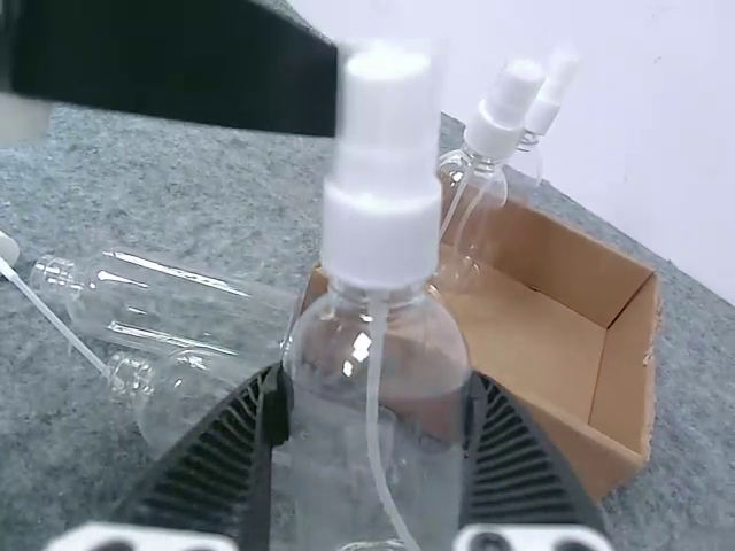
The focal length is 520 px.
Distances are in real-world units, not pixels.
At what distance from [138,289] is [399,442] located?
18.8 centimetres

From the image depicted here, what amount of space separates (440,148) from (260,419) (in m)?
0.41

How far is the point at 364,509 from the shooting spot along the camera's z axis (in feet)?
0.43

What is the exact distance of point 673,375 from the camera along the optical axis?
333 millimetres

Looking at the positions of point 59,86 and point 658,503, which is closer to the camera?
point 59,86

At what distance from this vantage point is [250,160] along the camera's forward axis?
1.233 ft

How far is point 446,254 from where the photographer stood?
28.4 cm

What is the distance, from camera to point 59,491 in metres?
0.19

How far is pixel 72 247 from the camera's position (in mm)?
270

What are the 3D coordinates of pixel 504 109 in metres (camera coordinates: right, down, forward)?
(0.053, -0.070, 0.219)

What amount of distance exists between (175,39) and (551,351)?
291 millimetres

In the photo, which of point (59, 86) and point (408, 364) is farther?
point (408, 364)

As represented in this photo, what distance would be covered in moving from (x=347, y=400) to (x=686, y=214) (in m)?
0.41

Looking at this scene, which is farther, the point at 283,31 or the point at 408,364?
the point at 408,364

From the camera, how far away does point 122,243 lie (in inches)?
11.07

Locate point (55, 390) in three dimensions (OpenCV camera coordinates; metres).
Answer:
(-0.133, 0.047, 0.213)

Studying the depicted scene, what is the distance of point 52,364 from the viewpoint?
220 millimetres

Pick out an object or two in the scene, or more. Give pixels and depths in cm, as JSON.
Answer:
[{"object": "thin white tube", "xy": [55, 318], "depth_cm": 23.2}]
